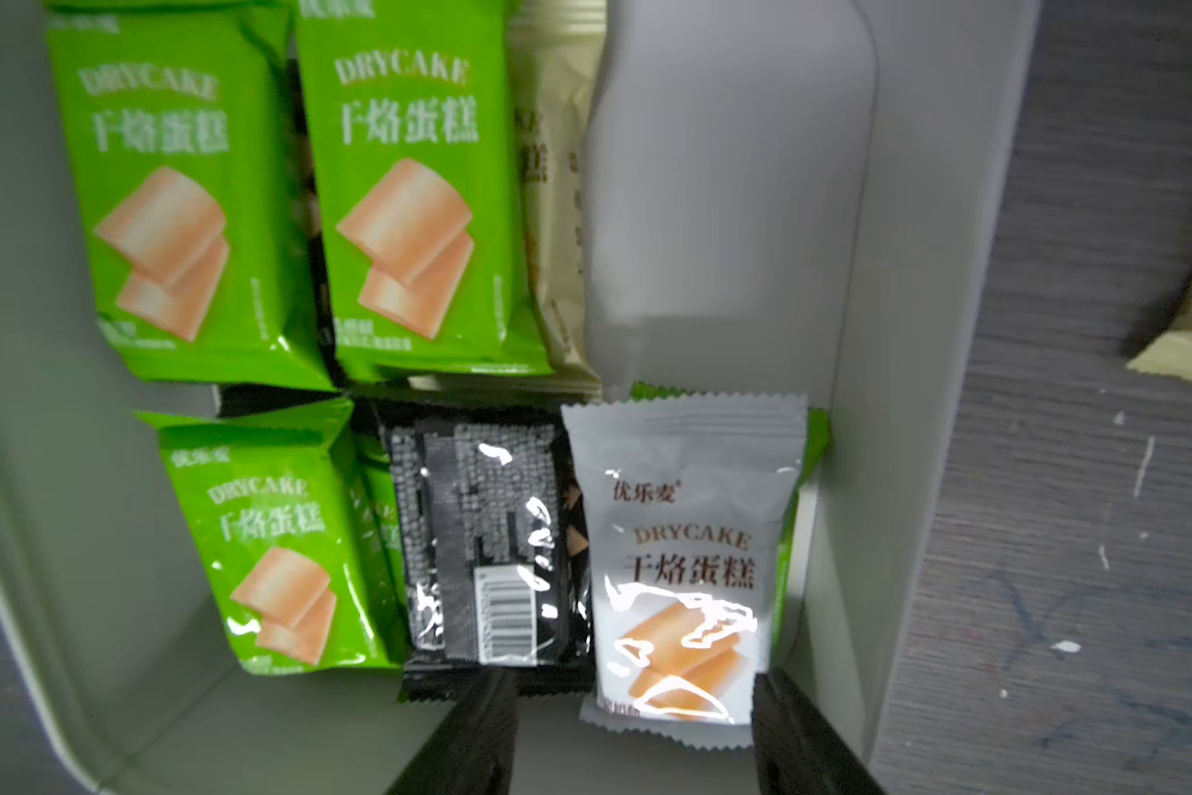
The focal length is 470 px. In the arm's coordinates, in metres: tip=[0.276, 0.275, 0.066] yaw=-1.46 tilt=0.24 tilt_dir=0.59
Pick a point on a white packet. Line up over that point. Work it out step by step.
White packet: pixel (687, 468)
Spot straight below the gripper: (660, 628)
Gap right in the picture ≈ 0.005 m
Gap up in the picture ≈ 0.037 m
Picture right, in the arm's axes = (cos(yaw), sin(yaw)) = (cos(-1.46), sin(-1.46)) = (0.111, -0.994)
Picture up, in the arm's axes = (-sin(yaw), cos(yaw)) = (0.994, 0.111)
Move = gap right × picture right + gap up × picture up = 0.005 × (0.111, -0.994) + 0.037 × (0.994, 0.111) = (0.037, -0.001) m
New position = tip + move = (0.276, 0.275) + (0.037, -0.001) = (0.313, 0.274) m
Length of the move = √(0.037² + (-0.001)²) = 0.037 m
Lined up to begin with (within 0.02 m)? 0.037 ≥ 0.02, so no
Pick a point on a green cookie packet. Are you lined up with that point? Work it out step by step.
Green cookie packet: pixel (404, 74)
Spot straight below the gripper: (660, 628)
Gap right in the picture ≈ -0.050 m
Gap up in the picture ≈ 0.109 m
Picture right, in the arm's axes = (cos(yaw), sin(yaw)) = (cos(-1.46), sin(-1.46)) = (0.111, -0.994)
Picture up, in the arm's axes = (-sin(yaw), cos(yaw)) = (0.994, 0.111)
Move = gap right × picture right + gap up × picture up = -0.050 × (0.111, -0.994) + 0.109 × (0.994, 0.111) = (0.103, 0.062) m
New position = tip + move = (0.276, 0.275) + (0.103, 0.062) = (0.379, 0.337) m
Length of the move = √(0.103² + 0.062²) = 0.120 m
Lined up (within 0.02 m)? 0.120 ≥ 0.02, so no
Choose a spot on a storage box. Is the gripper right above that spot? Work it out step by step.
Storage box: pixel (799, 143)
Spot straight below the gripper: (660, 628)
Gap right in the picture ≈ 0.029 m
Gap up in the picture ≈ 0.105 m
Picture right, in the arm's axes = (cos(yaw), sin(yaw)) = (cos(-1.46), sin(-1.46)) = (0.111, -0.994)
Picture up, in the arm's axes = (-sin(yaw), cos(yaw)) = (0.994, 0.111)
Move = gap right × picture right + gap up × picture up = 0.029 × (0.111, -0.994) + 0.105 × (0.994, 0.111) = (0.108, -0.017) m
New position = tip + move = (0.276, 0.275) + (0.108, -0.017) = (0.384, 0.258) m
Length of the move = √(0.108² + (-0.017)²) = 0.109 m
Lined up (within 0.02 m)? 0.109 ≥ 0.02, so no
